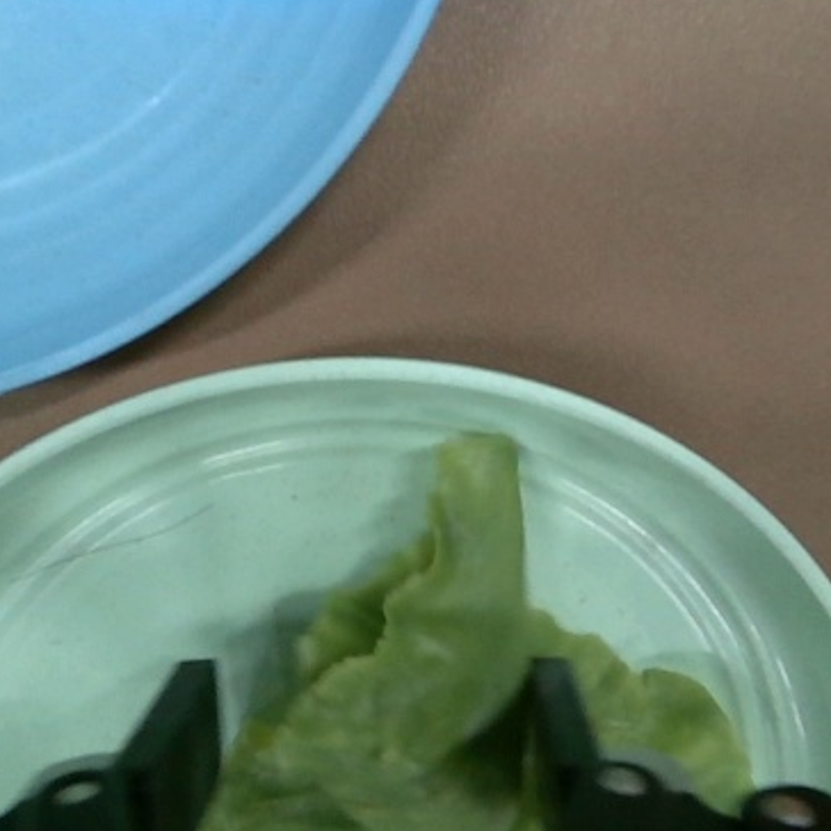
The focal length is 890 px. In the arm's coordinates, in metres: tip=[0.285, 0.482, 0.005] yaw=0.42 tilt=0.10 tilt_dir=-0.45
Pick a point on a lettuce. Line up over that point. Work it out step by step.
Lettuce: pixel (428, 713)
Where the gripper would land: (374, 695)
Error right in the image ≈ 0.009 m
Error up in the image ≈ 0.006 m (measured parallel to the ground, though from here the point appears below the landing spot)
Image right, in the arm's axes = (cos(yaw), sin(yaw)) = (cos(0.42), sin(0.42)) = (0.913, 0.408)
Image up, in the arm's axes = (-sin(yaw), cos(yaw)) = (-0.408, 0.913)
Move = error right × image right + error up × image up = 0.009 × (0.913, 0.408) + 0.006 × (-0.408, 0.913) = (0.006, 0.009) m
Target = tip + move = (0.285, 0.482) + (0.006, 0.009) = (0.291, 0.491) m
Distance to move = √(0.006² + 0.009²) = 0.011 m
Lined up before moving (within 0.02 m)? 0.011 < 0.02, so yes
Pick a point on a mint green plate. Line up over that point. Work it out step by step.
Mint green plate: pixel (62, 599)
Where the gripper would land: (374, 695)
Error right in the image ≈ -0.056 m
Error up in the image ≈ 0.019 m
Image right, in the arm's axes = (cos(yaw), sin(yaw)) = (cos(0.42), sin(0.42)) = (0.913, 0.408)
Image up, in the arm's axes = (-sin(yaw), cos(yaw)) = (-0.408, 0.913)
Move = error right × image right + error up × image up = -0.056 × (0.913, 0.408) + 0.019 × (-0.408, 0.913) = (-0.059, -0.006) m
Target = tip + move = (0.285, 0.482) + (-0.059, -0.006) = (0.226, 0.476) m
Distance to move = √((-0.059)² + (-0.006)²) = 0.059 m
Lined up before moving (within 0.02 m)? 0.059 ≥ 0.02, so no
